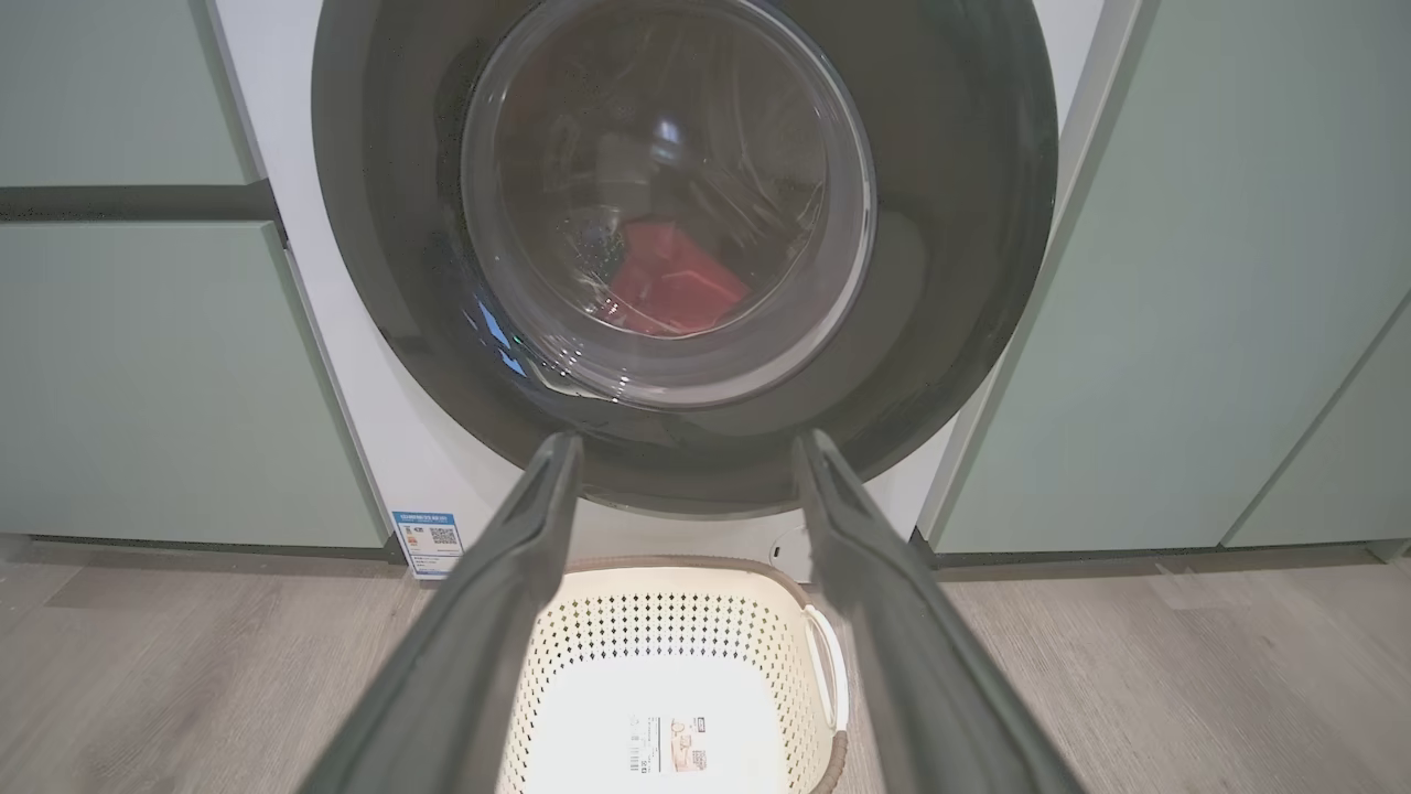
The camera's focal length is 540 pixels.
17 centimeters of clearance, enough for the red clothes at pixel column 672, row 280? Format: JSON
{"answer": true}

